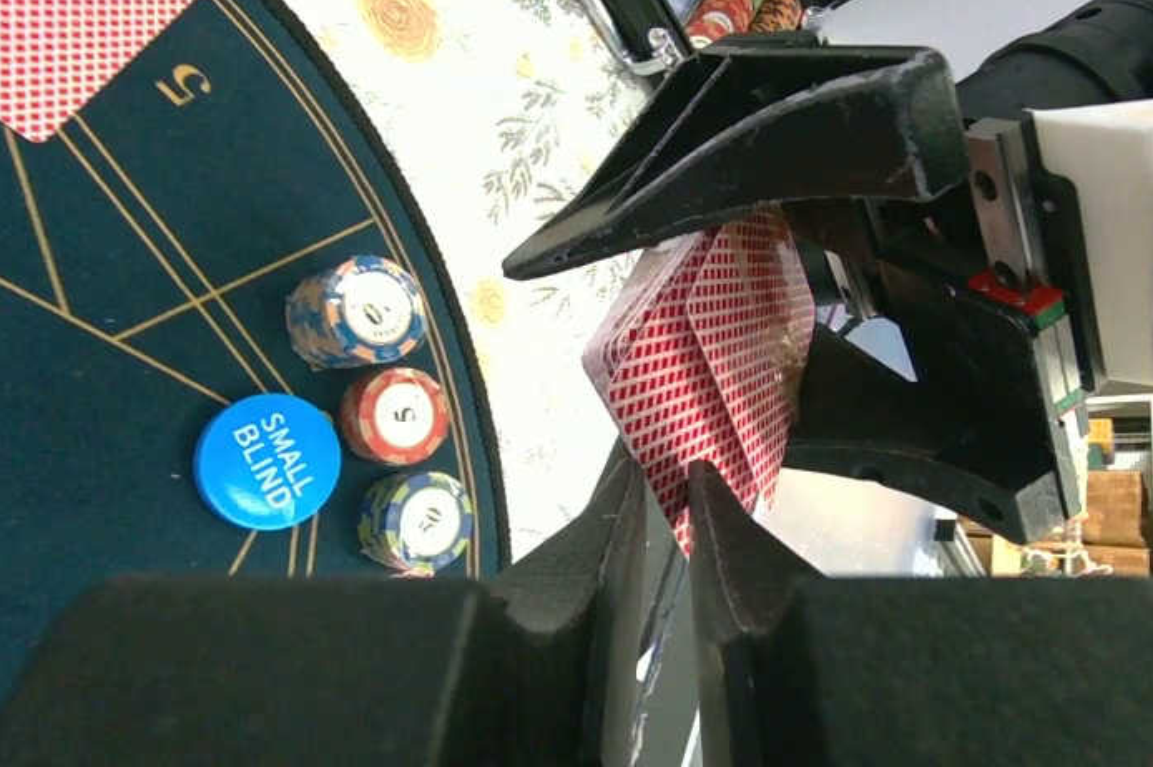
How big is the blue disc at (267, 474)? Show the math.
Actual size ≈ 4.9 cm
Edge pixels: (267, 394), (267, 530)
Apparent size = 530 - 394 = 136 px
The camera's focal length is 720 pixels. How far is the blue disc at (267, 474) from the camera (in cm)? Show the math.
Distance = focal length * actual size / apparent size = 720 * 4.9 / 136 = 25.9 cm
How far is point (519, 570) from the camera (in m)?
0.086
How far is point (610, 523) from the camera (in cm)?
10.4
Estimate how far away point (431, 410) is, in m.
0.303
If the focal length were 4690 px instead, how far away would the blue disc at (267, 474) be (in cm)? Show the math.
Distance = focal length * actual size / apparent size = 4690 * 4.9 / 136 = 169.0 cm
